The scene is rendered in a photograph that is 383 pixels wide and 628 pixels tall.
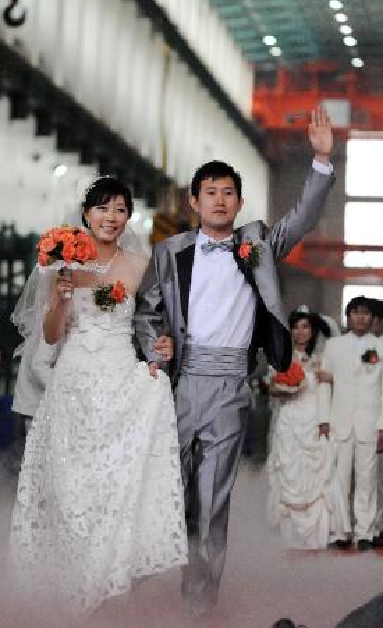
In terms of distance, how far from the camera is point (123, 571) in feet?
20.6

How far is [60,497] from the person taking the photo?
21.4 feet

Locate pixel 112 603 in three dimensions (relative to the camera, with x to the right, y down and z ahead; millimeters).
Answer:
(-301, 1097, 6588)

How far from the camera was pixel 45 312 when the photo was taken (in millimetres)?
7180

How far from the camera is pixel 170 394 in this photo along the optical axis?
6601mm

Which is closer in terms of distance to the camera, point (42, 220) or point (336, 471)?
point (336, 471)

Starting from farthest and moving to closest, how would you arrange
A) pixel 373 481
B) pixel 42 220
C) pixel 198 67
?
pixel 198 67, pixel 42 220, pixel 373 481

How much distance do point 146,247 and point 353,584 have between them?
823 inches

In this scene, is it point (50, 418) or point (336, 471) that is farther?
point (336, 471)

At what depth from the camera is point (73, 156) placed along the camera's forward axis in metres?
23.6

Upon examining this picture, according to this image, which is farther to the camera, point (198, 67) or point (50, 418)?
point (198, 67)

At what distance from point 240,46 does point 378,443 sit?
91.3 feet

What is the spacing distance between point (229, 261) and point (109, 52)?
18.9 metres

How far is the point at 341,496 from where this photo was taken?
433 inches

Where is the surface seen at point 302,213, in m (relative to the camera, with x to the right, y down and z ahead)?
(0.42, -0.38, 6.52)

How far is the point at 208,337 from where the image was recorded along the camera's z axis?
6.63m

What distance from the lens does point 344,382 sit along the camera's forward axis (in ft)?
37.2

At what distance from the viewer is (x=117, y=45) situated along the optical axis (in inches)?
1005

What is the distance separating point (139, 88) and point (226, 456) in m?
22.0

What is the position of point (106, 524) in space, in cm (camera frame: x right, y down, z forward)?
(-31, 77, 638)

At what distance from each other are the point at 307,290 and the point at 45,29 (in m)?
23.0

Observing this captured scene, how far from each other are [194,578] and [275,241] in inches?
51.4

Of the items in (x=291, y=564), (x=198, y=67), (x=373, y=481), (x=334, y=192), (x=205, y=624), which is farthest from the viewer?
(x=334, y=192)
